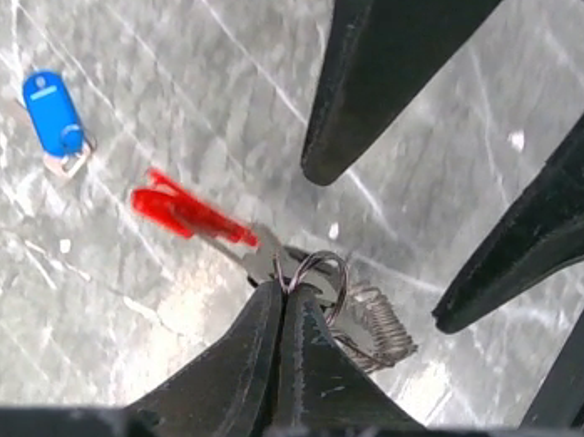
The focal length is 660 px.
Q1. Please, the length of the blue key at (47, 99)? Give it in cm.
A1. I'd put the blue key at (47, 99) at 4.9 cm.

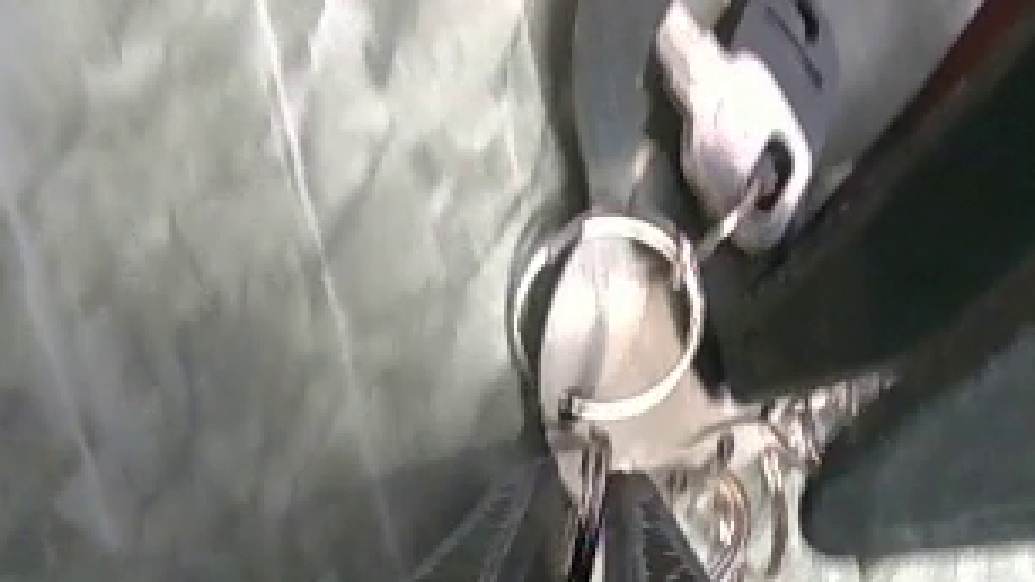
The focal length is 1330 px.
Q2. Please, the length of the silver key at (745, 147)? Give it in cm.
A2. I'd put the silver key at (745, 147) at 3.4 cm.

